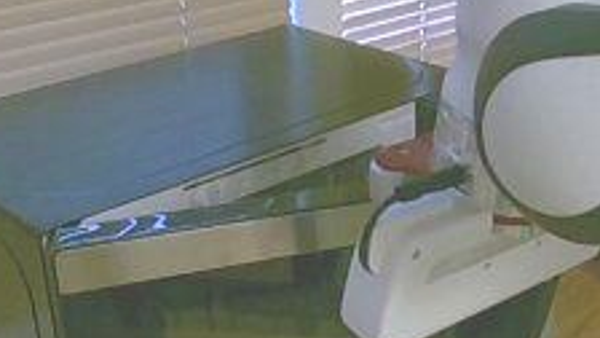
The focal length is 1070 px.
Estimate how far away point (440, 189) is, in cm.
56.1
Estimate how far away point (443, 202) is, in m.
0.571
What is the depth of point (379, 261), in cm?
55.4
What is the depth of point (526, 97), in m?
0.422
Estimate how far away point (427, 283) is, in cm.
57.1
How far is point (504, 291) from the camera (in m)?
0.628
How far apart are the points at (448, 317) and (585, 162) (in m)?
0.209
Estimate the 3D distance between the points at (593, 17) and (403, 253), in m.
0.181
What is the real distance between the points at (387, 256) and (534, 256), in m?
0.120
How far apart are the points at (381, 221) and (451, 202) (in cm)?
5.0
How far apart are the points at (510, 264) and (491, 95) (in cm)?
20.0
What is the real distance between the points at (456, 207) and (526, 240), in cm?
6.8
